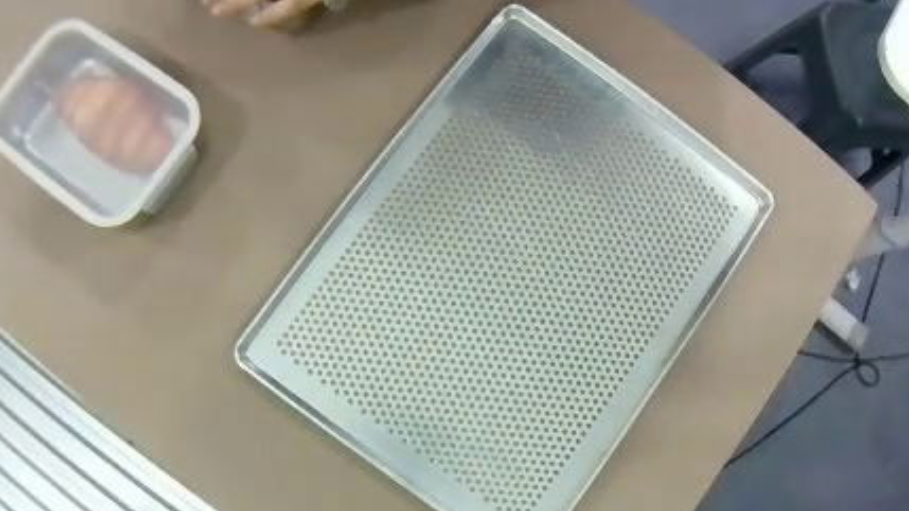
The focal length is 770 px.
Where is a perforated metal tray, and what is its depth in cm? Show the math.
Pixel: (505, 272)
Edge pixels: (364, 174), (655, 387)
Apparent size = sqrt((655 - 364)**2 + (387 - 174)**2) = 361 px
Actual size ~ 30.9 cm
Distance from the camera = focal length * actual size / apparent size = 770 * 30.9 / 361 = 65.9 cm
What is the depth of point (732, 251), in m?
0.659
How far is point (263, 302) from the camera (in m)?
0.631
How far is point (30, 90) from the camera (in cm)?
58.4
